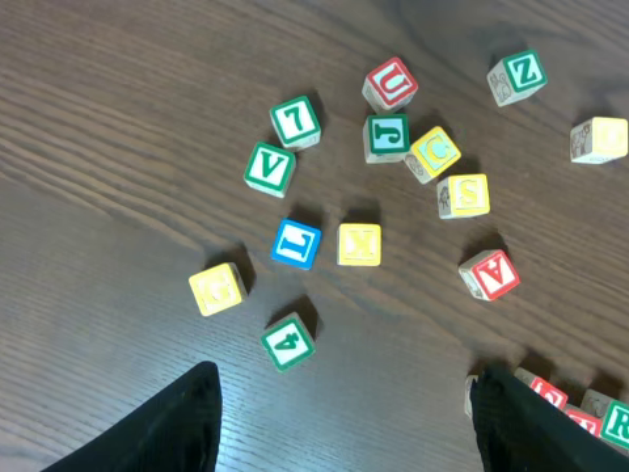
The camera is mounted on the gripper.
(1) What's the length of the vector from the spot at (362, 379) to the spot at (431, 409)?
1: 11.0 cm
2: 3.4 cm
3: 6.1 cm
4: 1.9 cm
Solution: 3: 6.1 cm
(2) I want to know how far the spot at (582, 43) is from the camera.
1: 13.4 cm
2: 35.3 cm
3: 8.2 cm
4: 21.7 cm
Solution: 2: 35.3 cm
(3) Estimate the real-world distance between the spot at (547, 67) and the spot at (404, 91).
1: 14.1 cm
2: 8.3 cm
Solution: 1: 14.1 cm
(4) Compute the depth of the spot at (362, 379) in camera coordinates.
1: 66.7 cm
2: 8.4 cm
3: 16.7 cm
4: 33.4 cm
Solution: 4: 33.4 cm
